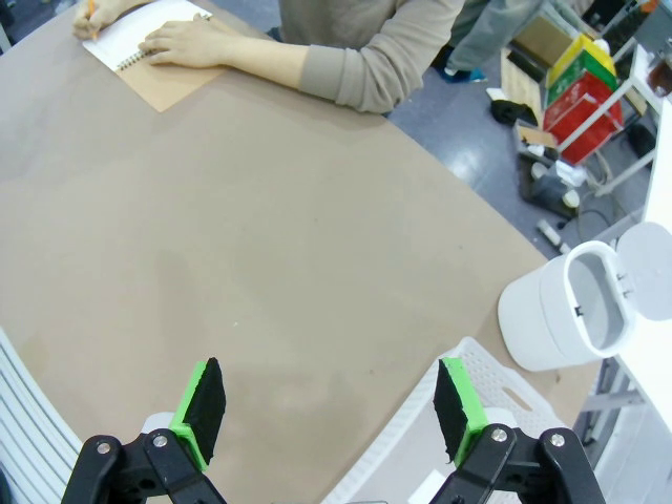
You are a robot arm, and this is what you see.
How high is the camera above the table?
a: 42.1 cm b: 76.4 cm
a
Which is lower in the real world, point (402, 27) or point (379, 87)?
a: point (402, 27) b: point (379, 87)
b
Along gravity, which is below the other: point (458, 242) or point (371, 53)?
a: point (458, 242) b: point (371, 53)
a
